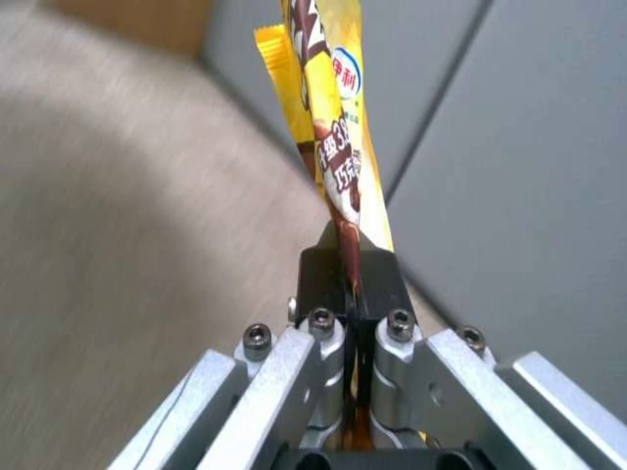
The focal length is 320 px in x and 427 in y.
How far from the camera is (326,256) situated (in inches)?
5.00

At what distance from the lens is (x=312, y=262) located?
4.90 inches

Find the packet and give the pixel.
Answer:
(330, 130)

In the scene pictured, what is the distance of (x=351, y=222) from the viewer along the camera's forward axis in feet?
0.376
